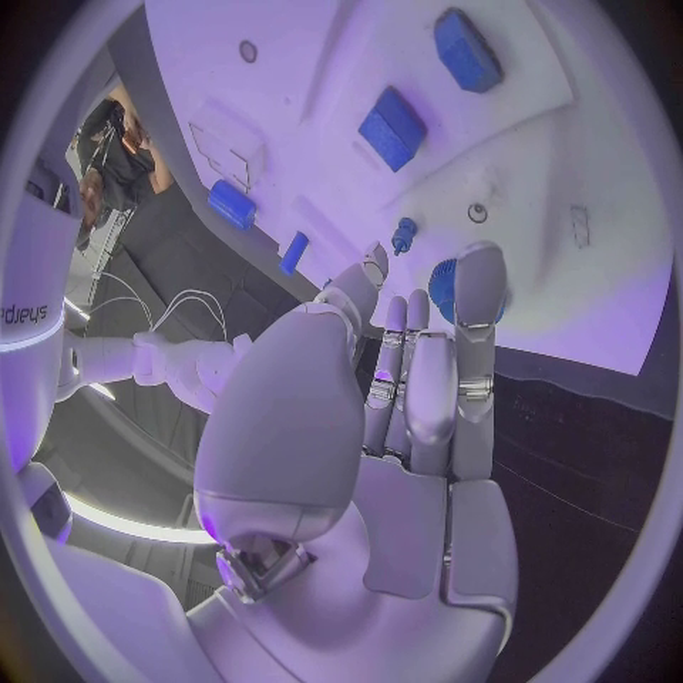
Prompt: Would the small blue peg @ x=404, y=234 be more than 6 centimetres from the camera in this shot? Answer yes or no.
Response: Yes.

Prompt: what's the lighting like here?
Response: purple-tinted, with bright white patches

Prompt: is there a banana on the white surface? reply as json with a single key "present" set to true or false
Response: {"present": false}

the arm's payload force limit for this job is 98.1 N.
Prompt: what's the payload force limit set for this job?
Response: the payload force limit is 98.1 N.

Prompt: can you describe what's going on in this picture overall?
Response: a pale robot hand reaches toward a white work surface with several blue parts scattered on it, including blocks, cylinders and a ridged round piece. another part of the robot is visible on the left, with cables and a bright curved light nearby. a person is partly visible in the upper left background.

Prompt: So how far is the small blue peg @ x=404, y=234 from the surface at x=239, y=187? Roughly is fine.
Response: 22 centimetres.

